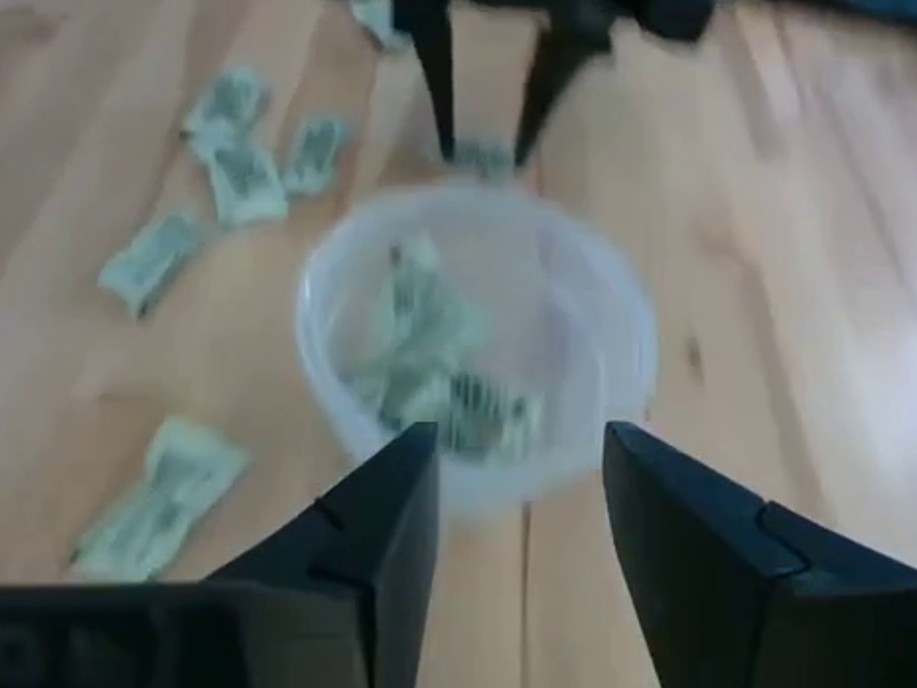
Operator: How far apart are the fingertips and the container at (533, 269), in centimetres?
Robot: About 12.9 cm.
